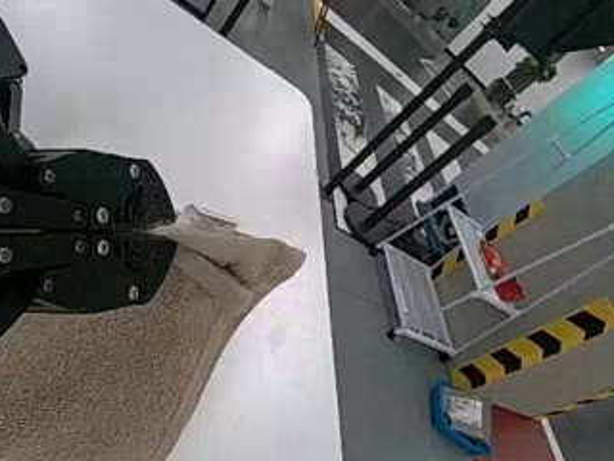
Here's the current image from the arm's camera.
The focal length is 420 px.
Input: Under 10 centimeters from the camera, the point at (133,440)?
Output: No.
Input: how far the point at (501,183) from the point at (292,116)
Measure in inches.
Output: Around 76.8 inches, point to point.
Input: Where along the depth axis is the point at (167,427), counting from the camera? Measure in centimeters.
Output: Its depth is about 28.7 centimeters.
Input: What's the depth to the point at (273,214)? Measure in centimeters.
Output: 52.2 centimeters or so.
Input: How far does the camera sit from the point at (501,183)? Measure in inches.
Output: The depth is 90.8 inches.
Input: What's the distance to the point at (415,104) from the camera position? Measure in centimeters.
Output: Roughly 197.4 centimeters from the viewpoint.
